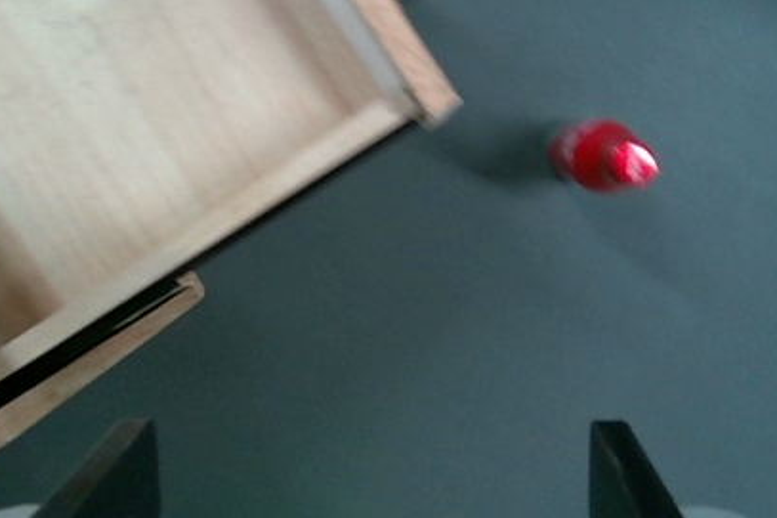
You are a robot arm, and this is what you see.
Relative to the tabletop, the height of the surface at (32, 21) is 8.3 inches.
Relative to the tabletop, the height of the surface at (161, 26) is 8.2 inches.
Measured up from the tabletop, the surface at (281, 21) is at 8.1 inches.
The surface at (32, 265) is 8.6 inches above the tabletop.
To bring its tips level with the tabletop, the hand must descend 19.2 inches.
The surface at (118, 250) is 8.5 inches above the tabletop.
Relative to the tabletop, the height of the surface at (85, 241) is 8.5 inches.
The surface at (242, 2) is 8.1 inches above the tabletop.
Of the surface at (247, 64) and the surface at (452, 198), the surface at (247, 64) is higher.
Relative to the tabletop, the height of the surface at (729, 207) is 0.0 inches.
